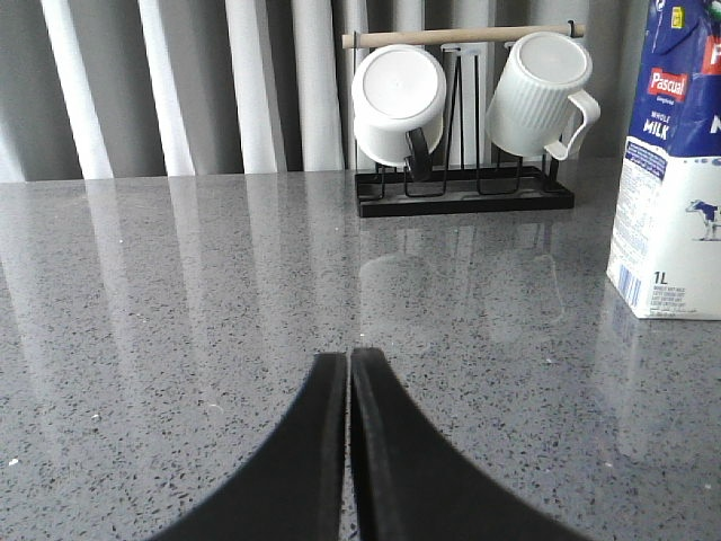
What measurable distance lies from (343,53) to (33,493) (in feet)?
2.016

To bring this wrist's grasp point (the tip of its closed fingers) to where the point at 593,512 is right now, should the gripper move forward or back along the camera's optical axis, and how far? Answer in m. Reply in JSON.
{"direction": "forward", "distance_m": 0.105}

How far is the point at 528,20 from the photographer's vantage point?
734 millimetres

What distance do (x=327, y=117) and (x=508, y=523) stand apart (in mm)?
727

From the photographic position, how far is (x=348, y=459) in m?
0.213

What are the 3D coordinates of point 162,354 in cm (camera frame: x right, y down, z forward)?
(-12.2, 6.6, 34.6)

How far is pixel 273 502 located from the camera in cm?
6.4

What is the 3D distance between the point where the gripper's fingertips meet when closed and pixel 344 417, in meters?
0.031

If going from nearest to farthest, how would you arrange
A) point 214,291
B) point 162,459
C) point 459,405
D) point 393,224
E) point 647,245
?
point 162,459
point 459,405
point 647,245
point 214,291
point 393,224

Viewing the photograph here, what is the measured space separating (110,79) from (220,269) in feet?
1.401

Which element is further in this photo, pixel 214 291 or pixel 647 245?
pixel 214 291

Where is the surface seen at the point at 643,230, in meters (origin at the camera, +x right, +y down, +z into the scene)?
(0.176, -0.011, 0.347)

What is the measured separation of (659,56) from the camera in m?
0.325

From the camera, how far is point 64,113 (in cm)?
78.9

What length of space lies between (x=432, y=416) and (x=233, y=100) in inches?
24.73

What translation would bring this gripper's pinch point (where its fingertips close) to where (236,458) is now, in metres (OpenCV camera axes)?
(-0.057, 0.064, 0.142)

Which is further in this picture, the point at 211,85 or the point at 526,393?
the point at 211,85

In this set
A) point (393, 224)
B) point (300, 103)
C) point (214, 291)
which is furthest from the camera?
point (300, 103)

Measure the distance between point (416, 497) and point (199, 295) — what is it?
381 mm

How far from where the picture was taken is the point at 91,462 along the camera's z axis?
0.855 ft

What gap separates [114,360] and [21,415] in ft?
0.191

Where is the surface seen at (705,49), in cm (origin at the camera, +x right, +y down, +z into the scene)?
(17.8, -10.3, 28.9)

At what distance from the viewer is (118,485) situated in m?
0.246

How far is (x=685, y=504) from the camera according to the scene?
0.222m

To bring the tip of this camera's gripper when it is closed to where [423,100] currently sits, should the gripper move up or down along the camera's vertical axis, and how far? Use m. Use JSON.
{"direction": "up", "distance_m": 0.165}

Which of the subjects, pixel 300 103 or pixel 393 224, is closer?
pixel 393 224

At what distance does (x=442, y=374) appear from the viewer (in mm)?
311
